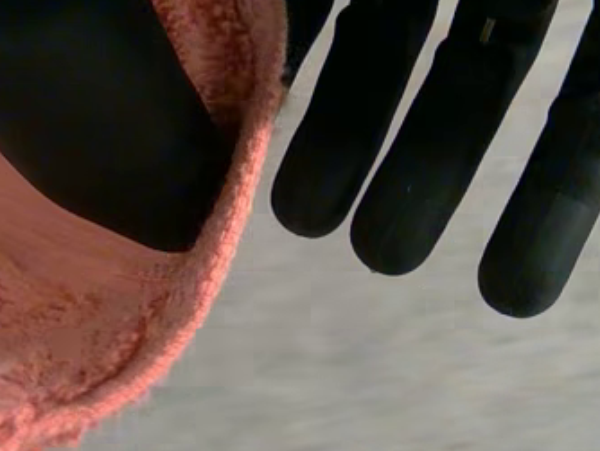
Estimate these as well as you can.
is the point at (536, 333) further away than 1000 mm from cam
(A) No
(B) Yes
A
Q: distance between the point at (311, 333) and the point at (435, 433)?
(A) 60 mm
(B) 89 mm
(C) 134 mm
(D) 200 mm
C
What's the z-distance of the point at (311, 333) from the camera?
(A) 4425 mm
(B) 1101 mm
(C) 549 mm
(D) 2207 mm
C
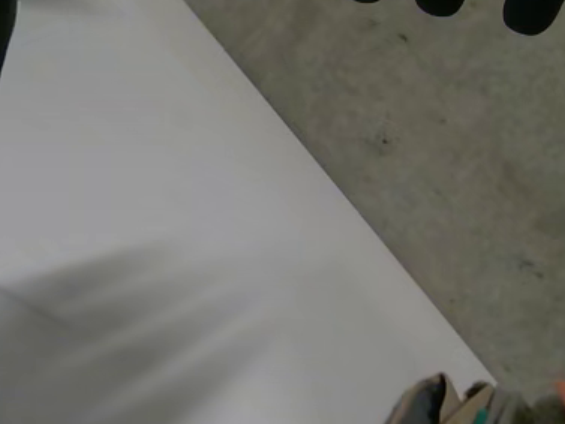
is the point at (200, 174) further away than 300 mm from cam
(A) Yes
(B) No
A
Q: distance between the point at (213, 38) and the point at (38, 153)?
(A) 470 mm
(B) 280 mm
A
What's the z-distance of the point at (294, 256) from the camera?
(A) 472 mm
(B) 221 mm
A
